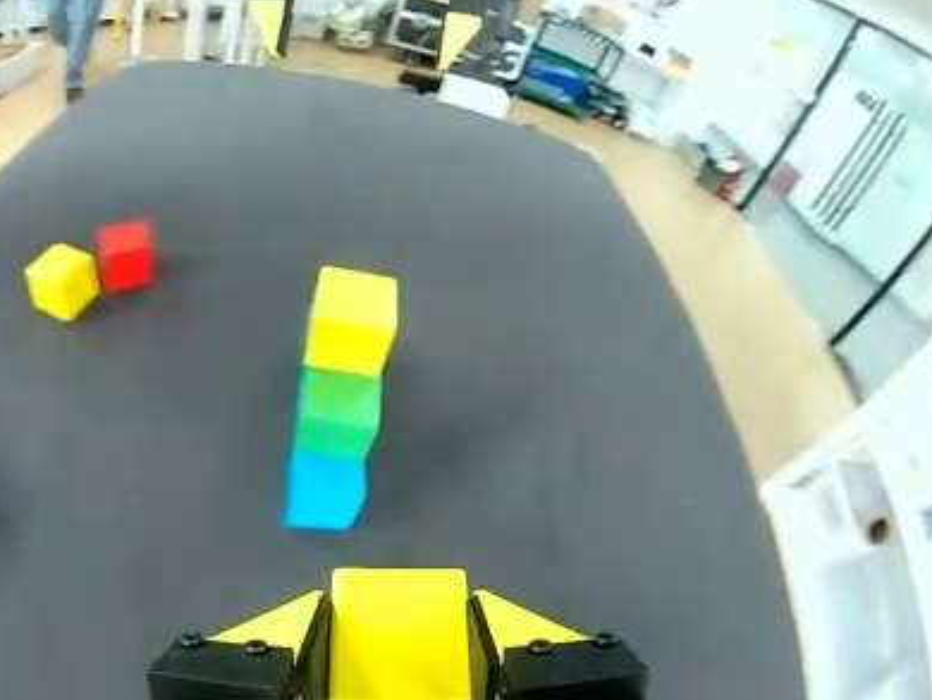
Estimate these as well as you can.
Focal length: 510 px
the green cube at column 340, row 402 physical width (inches) = 1.2
distance from the yellow cube at column 63, row 275 to the green cube at column 340, row 402 (inches) = 7.3
